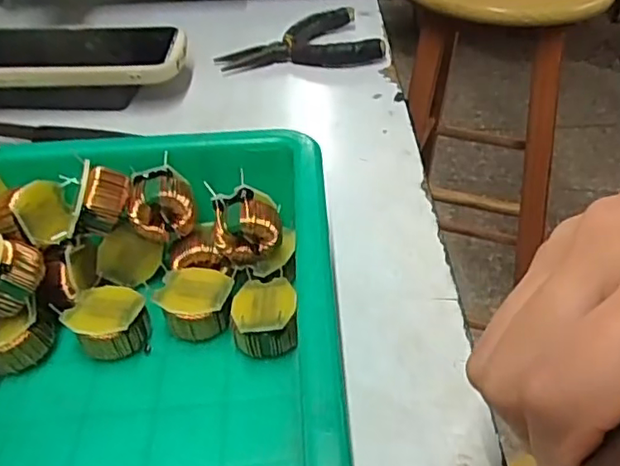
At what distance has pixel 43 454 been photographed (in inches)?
8.87

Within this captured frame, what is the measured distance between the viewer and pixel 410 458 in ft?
0.700

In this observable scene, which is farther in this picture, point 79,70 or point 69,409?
point 79,70

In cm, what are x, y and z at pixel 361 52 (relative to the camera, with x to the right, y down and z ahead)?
(4.0, -13.9, 46.5)

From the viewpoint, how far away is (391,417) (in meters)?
0.227

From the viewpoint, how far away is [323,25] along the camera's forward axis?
1.702 ft

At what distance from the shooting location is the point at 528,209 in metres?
0.856

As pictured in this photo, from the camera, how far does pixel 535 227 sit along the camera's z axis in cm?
86.7

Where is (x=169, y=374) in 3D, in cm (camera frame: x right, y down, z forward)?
(-5.6, 5.6, 24.8)

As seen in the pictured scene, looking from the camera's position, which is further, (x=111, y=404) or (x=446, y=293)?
(x=446, y=293)

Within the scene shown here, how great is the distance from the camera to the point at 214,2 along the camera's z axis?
0.599m

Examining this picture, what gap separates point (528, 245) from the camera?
86.9 centimetres

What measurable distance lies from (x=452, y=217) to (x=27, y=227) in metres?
1.031

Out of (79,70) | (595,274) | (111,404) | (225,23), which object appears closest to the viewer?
(595,274)

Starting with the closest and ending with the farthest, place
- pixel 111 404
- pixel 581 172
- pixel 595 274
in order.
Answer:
pixel 595 274
pixel 111 404
pixel 581 172

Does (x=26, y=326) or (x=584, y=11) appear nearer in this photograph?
(x=26, y=326)

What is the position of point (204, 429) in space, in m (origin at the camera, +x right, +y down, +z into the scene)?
(-0.038, 0.073, 0.229)

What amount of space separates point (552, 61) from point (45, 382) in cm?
71.9

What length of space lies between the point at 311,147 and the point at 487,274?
44.68 inches

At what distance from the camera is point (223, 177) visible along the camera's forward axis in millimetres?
275

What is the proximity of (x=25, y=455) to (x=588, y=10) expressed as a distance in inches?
28.35

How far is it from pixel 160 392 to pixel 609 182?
1.621m

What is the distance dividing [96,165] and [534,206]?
2.357 feet
